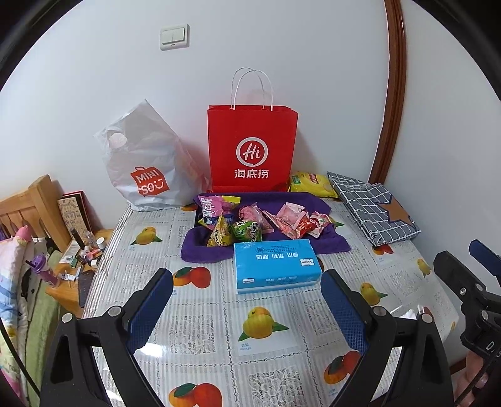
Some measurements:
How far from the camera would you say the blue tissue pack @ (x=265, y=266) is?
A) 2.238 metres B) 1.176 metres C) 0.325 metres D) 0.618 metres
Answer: C
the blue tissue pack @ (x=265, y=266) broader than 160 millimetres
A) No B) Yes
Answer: A
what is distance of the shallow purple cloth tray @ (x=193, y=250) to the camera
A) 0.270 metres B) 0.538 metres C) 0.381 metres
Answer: C
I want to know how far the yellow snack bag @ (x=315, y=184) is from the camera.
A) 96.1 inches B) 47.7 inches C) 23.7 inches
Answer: C
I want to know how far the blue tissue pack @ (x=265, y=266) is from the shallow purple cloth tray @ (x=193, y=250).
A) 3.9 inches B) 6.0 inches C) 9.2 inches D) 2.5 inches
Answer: B
